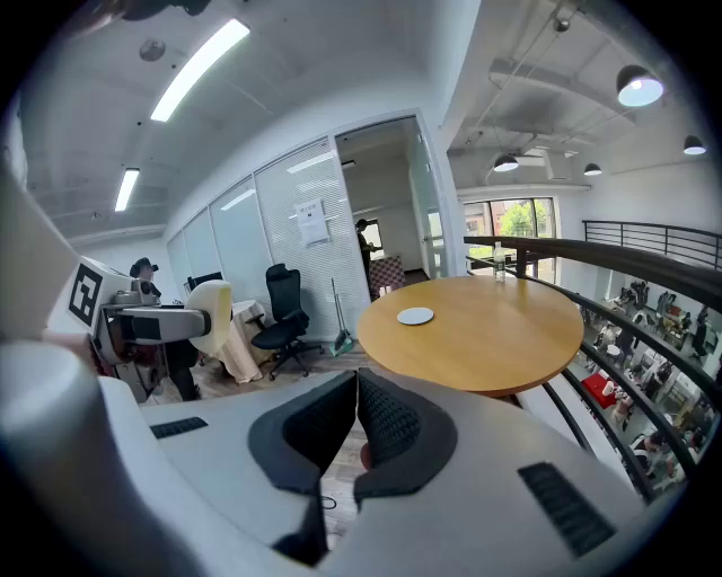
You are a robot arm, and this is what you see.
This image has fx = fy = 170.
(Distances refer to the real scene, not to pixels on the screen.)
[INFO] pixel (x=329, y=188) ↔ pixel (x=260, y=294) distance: 5.4 feet.
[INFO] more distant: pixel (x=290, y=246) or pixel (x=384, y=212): Pixel (x=384, y=212).
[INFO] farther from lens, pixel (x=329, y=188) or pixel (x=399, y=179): Pixel (x=399, y=179).
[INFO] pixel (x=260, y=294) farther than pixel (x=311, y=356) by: 1.1 feet.
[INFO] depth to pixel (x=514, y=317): 1.6 feet.
